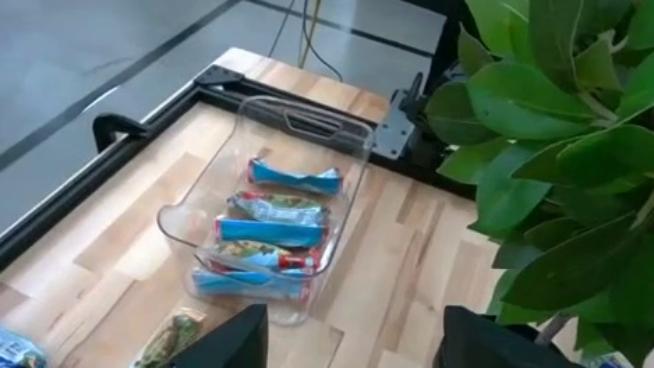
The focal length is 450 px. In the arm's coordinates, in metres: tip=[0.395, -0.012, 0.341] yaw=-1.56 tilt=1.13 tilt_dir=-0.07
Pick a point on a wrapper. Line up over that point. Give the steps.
Wrapper: at (6, 353)
Where the gripper would land: below the image
Gap right in the image ≈ -0.242 m
Gap up in the image ≈ 0.152 m
Image right, in the arm's axes = (cos(yaw), sin(yaw)) = (cos(-1.56), sin(-1.56)) = (0.011, -1.000)
Image up, in the arm's axes = (-sin(yaw), cos(yaw)) = (1.000, 0.011)
Move = gap right · image right + gap up · image up = -0.242 · (0.011, -1.000) + 0.152 · (1.000, 0.011) = (0.149, 0.244) m
New position = tip + move = (0.395, -0.012) + (0.149, 0.244) = (0.544, 0.232) m
Distance to move = √(0.149² + 0.244²) = 0.286 m
Lined up before moving (within 0.02 m)? 0.286 ≥ 0.02, so no
